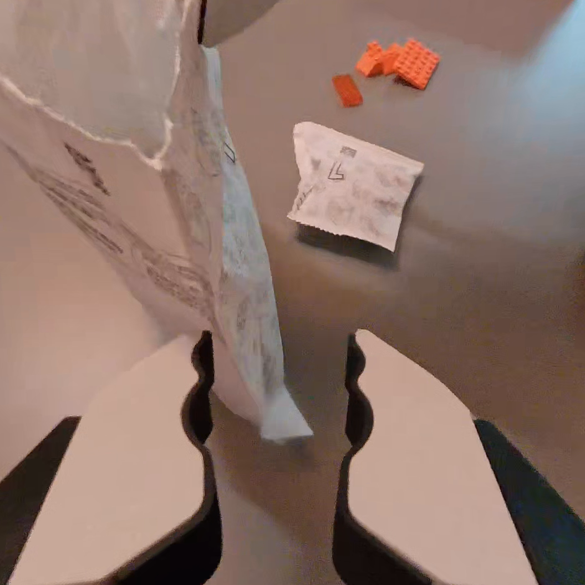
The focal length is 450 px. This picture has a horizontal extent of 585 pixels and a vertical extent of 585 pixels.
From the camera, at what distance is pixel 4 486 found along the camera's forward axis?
7.0 cm

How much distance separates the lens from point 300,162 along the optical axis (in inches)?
13.73

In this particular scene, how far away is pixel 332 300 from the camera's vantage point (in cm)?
29.0

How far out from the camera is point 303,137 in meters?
0.36

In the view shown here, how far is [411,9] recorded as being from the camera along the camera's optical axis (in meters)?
0.50

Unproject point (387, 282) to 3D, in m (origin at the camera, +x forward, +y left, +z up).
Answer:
(0.300, -0.061, 0.004)

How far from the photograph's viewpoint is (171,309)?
7.59 inches

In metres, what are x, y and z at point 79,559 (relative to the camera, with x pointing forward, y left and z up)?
(0.058, 0.031, -0.038)

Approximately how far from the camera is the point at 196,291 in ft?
0.46

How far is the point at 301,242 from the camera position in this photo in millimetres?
316

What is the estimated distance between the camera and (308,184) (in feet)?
1.05

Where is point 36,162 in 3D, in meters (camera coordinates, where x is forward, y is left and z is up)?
(0.131, 0.072, 0.035)
